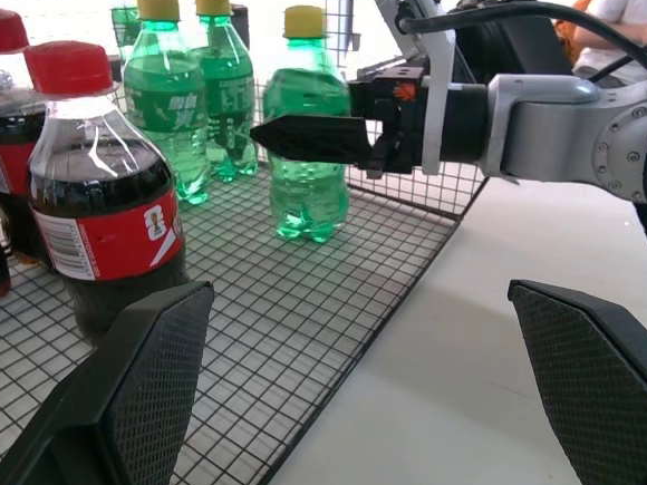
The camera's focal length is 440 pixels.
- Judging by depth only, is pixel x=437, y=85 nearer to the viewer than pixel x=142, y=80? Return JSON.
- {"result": true}
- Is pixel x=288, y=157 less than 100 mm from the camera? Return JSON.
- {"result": false}
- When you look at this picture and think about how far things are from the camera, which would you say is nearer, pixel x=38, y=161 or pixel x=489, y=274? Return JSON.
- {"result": "pixel x=38, y=161"}
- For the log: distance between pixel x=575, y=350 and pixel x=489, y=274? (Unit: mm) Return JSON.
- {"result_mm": 251}
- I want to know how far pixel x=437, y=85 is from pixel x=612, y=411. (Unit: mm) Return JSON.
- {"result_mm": 210}
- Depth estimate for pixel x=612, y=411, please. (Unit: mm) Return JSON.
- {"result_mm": 67}
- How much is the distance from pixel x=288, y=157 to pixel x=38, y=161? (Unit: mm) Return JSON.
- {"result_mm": 147}
